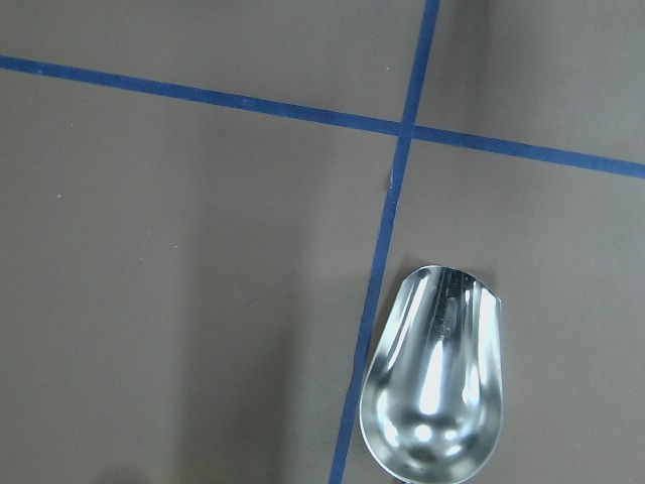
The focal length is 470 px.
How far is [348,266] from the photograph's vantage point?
1.169ft

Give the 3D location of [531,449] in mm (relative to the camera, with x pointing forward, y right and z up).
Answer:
(357, 160, -160)

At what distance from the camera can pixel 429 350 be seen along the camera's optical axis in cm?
33.6

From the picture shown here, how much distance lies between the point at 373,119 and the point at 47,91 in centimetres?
25.4

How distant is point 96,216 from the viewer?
36.8 centimetres

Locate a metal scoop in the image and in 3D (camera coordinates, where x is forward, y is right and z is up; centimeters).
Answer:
[433, 377], at (33.3, 7.9, -9.8)

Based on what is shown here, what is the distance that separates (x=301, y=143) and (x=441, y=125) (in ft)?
0.342

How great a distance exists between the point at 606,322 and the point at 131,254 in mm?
365

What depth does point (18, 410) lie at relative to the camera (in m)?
0.388

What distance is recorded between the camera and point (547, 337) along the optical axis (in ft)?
1.146

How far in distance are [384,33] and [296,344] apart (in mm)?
242

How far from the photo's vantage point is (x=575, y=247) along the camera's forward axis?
34.2 cm

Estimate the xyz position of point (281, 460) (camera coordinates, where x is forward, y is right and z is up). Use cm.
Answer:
(37.4, -3.4, -17.6)

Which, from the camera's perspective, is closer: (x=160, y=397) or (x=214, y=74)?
(x=214, y=74)

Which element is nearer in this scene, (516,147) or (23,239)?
(516,147)

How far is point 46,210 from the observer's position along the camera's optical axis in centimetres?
37.1

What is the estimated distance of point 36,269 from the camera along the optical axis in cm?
37.5

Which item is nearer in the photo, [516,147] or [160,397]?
[516,147]
